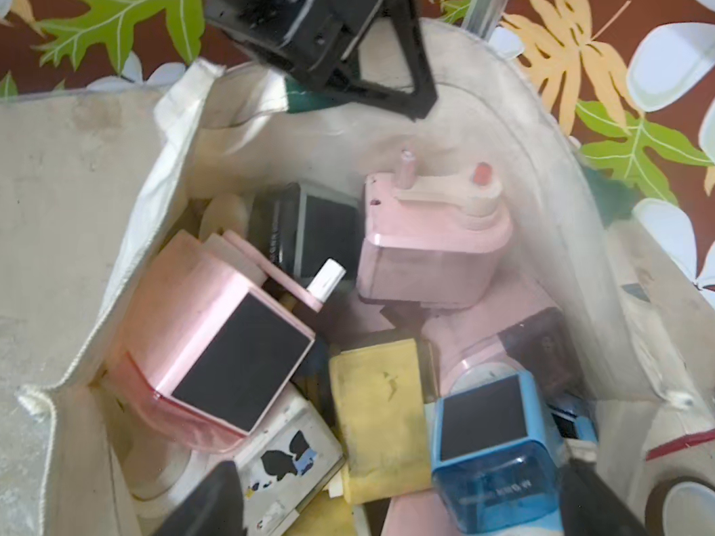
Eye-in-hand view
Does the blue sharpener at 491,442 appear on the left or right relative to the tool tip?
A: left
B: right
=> B: right
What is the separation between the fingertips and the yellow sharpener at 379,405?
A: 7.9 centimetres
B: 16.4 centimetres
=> B: 16.4 centimetres
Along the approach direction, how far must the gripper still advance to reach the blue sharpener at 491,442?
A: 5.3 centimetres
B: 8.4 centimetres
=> B: 8.4 centimetres
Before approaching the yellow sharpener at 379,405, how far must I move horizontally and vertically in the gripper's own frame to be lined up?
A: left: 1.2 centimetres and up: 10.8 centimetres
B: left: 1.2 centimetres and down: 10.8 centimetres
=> B: left: 1.2 centimetres and down: 10.8 centimetres
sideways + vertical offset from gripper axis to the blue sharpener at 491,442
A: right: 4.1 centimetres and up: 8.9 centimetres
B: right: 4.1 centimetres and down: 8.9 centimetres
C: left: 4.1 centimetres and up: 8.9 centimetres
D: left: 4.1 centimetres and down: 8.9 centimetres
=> B: right: 4.1 centimetres and down: 8.9 centimetres
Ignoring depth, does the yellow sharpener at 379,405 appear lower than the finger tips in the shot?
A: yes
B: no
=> B: no
